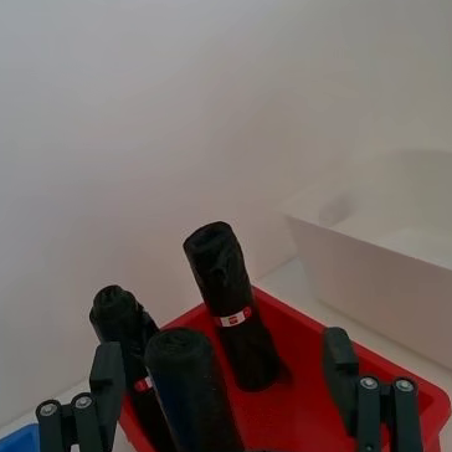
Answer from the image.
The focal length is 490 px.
How wide do my fingers need to spread to hold the black roll near (212, 247)?
(a) 7.7 cm
(b) 3.9 cm
(c) 1.9 cm
Answer: b
